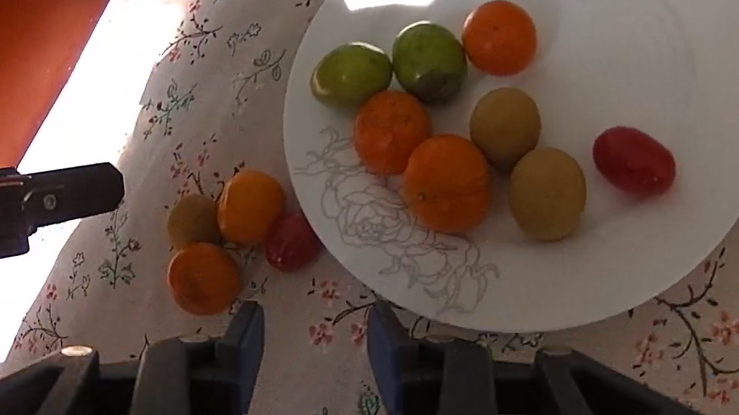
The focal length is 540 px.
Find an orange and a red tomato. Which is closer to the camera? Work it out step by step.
Orange: at (391, 123), depth ≈ 19.5 cm
Red tomato: at (639, 165), depth ≈ 14.9 cm
Comparison: 14.9 < 19.5
Closer: red tomato
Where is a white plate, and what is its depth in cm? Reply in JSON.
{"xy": [650, 42], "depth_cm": 17.4}
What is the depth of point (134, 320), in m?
0.256
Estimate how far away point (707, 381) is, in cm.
13.0
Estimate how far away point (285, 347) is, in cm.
21.0
